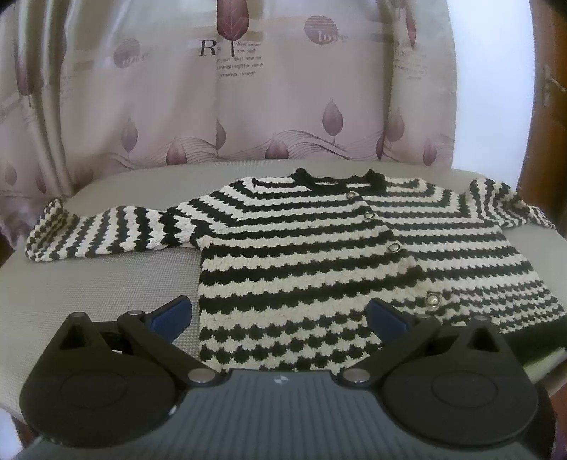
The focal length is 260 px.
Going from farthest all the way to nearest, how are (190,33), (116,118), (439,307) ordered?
(116,118) > (190,33) > (439,307)

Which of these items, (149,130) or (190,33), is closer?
(190,33)

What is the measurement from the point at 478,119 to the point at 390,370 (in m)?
0.890

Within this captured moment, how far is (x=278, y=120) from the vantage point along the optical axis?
58.3 centimetres

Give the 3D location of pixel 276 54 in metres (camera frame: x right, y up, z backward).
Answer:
(-0.006, 0.408, -0.481)

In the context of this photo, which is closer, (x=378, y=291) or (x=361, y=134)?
(x=378, y=291)

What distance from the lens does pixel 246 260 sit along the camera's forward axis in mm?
290

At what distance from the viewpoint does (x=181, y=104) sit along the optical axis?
0.544 meters

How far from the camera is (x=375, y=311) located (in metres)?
0.119

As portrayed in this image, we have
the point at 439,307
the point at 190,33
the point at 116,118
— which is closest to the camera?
the point at 439,307

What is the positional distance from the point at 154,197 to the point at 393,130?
585 mm

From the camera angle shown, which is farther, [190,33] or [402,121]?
[402,121]

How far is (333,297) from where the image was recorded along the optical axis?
0.790 feet

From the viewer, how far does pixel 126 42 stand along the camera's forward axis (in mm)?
418

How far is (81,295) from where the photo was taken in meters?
0.232

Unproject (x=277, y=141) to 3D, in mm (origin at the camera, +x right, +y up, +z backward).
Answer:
(-4, 235, -613)

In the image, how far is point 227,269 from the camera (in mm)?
274

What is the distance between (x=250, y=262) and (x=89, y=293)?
0.198 m

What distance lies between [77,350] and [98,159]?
2.350ft

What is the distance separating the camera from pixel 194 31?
44.3 cm

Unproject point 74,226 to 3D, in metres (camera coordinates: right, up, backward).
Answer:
(-0.329, 0.015, -0.326)

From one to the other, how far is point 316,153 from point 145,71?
493 millimetres

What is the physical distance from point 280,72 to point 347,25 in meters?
0.211
